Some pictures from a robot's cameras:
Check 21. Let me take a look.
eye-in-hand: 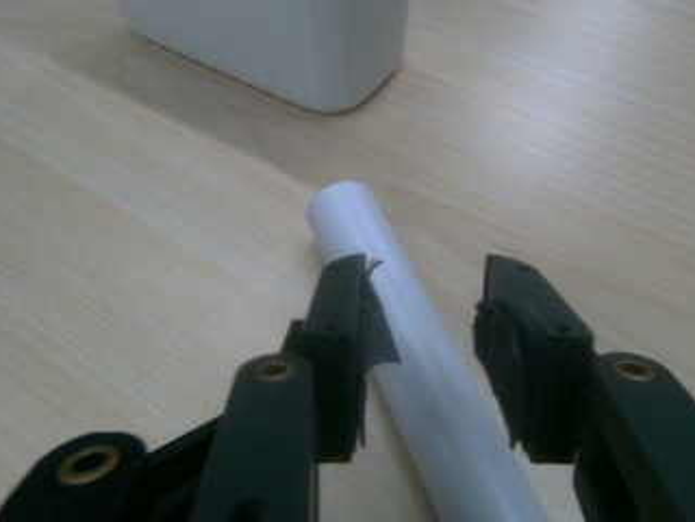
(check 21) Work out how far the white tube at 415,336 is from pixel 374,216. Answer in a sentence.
In the real scene, the white tube at 415,336 and pixel 374,216 are separated by 4.7 cm, point to point.
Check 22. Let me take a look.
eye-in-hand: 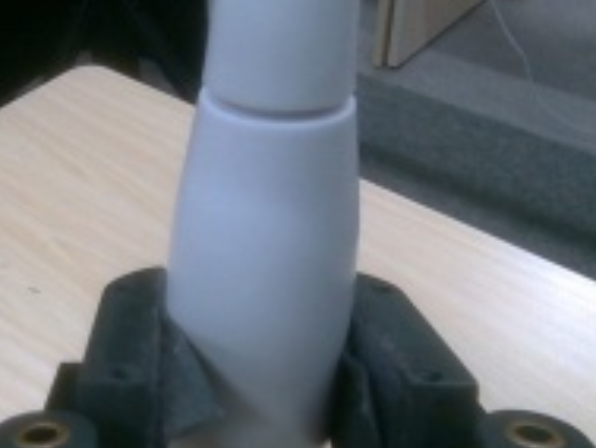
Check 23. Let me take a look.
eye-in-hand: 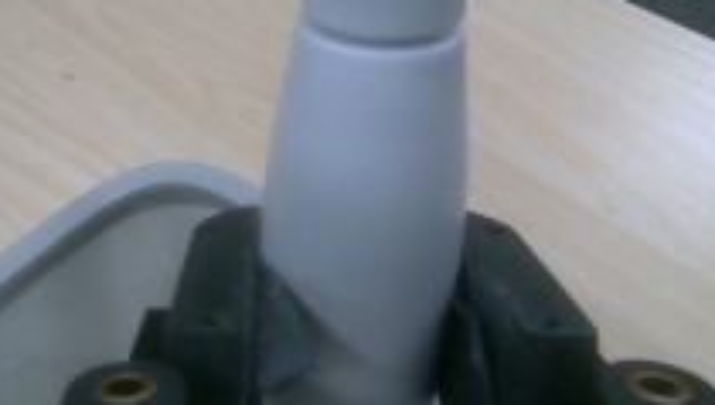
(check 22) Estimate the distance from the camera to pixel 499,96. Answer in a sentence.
The distance between the lens and pixel 499,96 is 184.8 cm.
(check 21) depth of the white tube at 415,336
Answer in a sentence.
The estimated depth of the white tube at 415,336 from the camera is 13.3 cm.
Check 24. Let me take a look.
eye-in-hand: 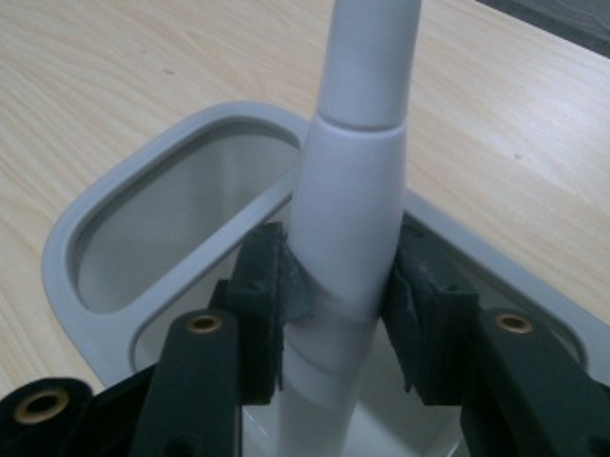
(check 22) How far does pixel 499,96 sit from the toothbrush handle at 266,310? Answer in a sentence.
The 3D distance between the toothbrush handle at 266,310 and pixel 499,96 comes to 186.2 cm.
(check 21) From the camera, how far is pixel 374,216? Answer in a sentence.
The camera is separated from pixel 374,216 by 16.0 cm.
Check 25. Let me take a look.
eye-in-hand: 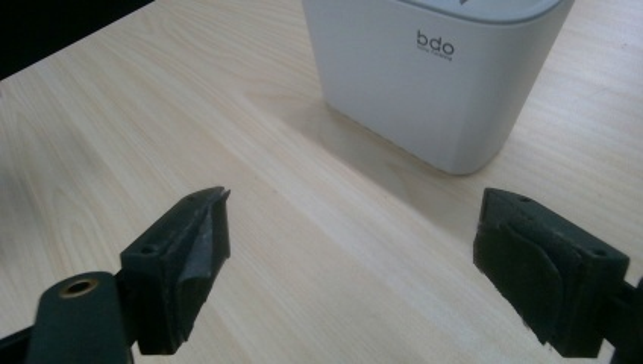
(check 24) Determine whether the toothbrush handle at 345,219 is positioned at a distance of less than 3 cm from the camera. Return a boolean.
False
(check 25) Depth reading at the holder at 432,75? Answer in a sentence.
The camera is separated from the holder at 432,75 by 16.9 cm.
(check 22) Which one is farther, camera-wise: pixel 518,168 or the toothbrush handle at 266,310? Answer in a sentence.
Between pixel 518,168 and the toothbrush handle at 266,310, the one lying at greater depth is pixel 518,168.
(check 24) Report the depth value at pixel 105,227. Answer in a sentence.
The range from the camera to pixel 105,227 is 10.6 cm.
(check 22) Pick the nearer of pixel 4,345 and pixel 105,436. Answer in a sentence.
Depth-wise, of pixel 4,345 and pixel 105,436, the nearer is pixel 105,436.
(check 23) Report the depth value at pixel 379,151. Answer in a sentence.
The depth of pixel 379,151 is 7.8 cm.
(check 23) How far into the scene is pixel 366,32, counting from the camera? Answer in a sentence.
Looking through the camera, pixel 366,32 is about 7.4 cm away.
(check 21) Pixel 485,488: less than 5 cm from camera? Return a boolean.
False
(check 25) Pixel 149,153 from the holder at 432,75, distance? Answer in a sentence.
Measured point to point, pixel 149,153 and the holder at 432,75 are 23.5 cm apart.
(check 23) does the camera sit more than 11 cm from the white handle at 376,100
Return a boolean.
False
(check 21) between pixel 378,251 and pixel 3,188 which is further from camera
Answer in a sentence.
Checking pixel 378,251 against pixel 3,188, the farther from the camera turns out to be pixel 3,188.
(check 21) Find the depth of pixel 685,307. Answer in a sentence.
The camera is separated from pixel 685,307 by 16.2 cm.
